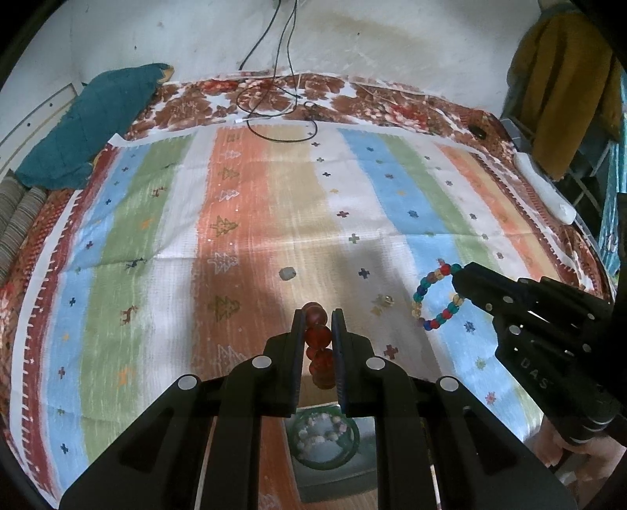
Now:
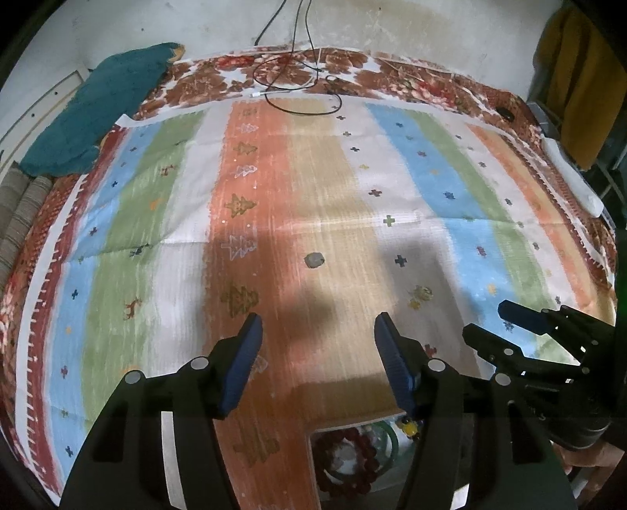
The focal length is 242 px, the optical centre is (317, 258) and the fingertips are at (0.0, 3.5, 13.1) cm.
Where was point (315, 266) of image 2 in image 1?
[288, 278]
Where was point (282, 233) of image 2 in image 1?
[260, 250]
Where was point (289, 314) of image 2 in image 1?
[265, 320]
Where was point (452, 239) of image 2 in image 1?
[413, 253]
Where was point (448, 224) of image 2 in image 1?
[409, 240]
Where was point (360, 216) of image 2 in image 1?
[329, 235]
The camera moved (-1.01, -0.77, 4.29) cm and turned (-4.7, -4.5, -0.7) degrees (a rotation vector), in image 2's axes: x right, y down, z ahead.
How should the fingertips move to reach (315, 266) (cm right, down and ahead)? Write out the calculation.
Same point in image 1: (288, 278)
Lens distortion: small
Corrected for the turn = (288, 278) rotated by (4.7, 4.5, 0.7) degrees = (307, 258)
Shift in x = 307 - 315 = -8 px, too small to triangulate
Depth: about 26.7 cm
Right of the camera = (x - centre x) * depth / focal length = (315 - 317) * 26.7 / 242 = -0.2 cm
Down from the camera = (y - centre y) * depth / focal length = (266 - 258) * 26.7 / 242 = 0.9 cm
From the fingertips = (right, down, depth) - fingertips = (-0.2, 0.9, 26.7) - (0.0, 3.5, 13.1) = (-0.2, -2.6, 13.6) cm
Between the fingers? no
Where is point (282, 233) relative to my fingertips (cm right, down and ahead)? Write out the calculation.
Same point in image 1: (260, 250)
Lens distortion: small
Corrected for the turn = (260, 250) rotated by (4.7, 4.5, 0.7) degrees = (280, 230)
Shift in y = 230 - 233 = -3 px, too small to triangulate
Depth: about 28.5 cm
Right of the camera: about -4.2 cm
Down from the camera: about -3.1 cm
From the fingertips = (right, down, depth) - fingertips = (-4.2, -3.1, 28.5) - (0.0, 3.5, 13.1) = (-4.2, -6.6, 15.4) cm
Between the fingers? no
